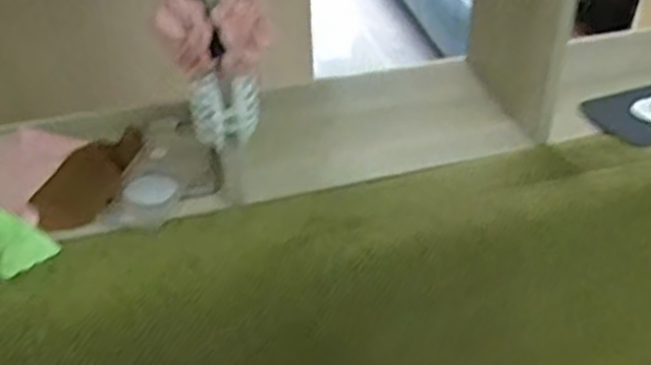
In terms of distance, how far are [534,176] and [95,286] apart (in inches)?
18.20

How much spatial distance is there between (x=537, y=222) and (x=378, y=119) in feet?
0.891

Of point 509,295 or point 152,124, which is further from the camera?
point 152,124

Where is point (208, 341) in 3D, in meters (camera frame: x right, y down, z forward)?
(-0.104, 0.142, 0.701)

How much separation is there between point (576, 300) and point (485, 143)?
0.721 ft

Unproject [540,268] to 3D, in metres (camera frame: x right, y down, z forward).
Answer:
(0.229, 0.092, 0.805)

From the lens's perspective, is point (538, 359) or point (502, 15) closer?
point (538, 359)

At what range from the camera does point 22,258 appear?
2.511ft

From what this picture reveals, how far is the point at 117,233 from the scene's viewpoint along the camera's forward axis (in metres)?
0.789

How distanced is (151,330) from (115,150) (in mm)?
279

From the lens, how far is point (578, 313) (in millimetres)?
837

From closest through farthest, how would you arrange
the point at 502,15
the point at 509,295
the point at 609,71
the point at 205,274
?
the point at 205,274
the point at 509,295
the point at 502,15
the point at 609,71

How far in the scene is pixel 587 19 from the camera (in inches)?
73.15

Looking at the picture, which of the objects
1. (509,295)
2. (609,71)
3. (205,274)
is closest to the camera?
(205,274)

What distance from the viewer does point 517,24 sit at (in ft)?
3.109

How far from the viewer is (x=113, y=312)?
2.295 feet

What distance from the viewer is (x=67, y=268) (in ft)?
2.444

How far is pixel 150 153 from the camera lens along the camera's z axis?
2.929 ft

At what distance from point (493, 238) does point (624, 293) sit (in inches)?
7.58

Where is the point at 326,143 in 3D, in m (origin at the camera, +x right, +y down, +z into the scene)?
(0.002, -0.048, 0.974)

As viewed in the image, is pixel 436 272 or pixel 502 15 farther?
pixel 502 15

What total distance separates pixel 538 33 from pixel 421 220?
320 mm

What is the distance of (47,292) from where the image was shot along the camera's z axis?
28.24 inches
